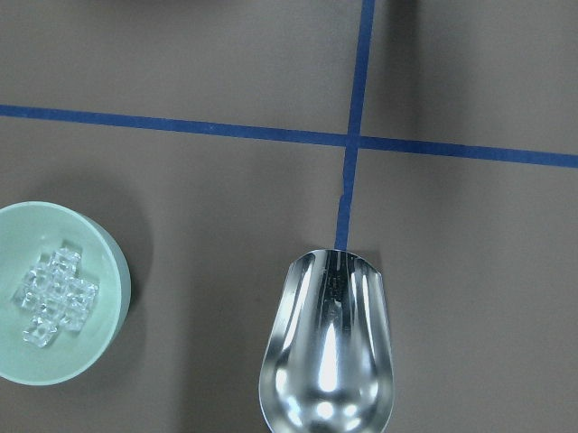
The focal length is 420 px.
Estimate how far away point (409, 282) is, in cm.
33.6
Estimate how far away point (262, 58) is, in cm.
35.0
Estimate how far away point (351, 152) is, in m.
0.342
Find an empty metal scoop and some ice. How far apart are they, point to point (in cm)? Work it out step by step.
Empty metal scoop: at (329, 361), depth ≈ 30.6 cm
Ice: at (55, 298), depth ≈ 36.0 cm
Difference in the image plane ≈ 23.4 cm
Depth difference = 36.0 − 30.6 = 5.4 cm
Total distance = √(difference in the image plane² + depth difference²) = √(23.4² + 5.4²) = 24.0 cm
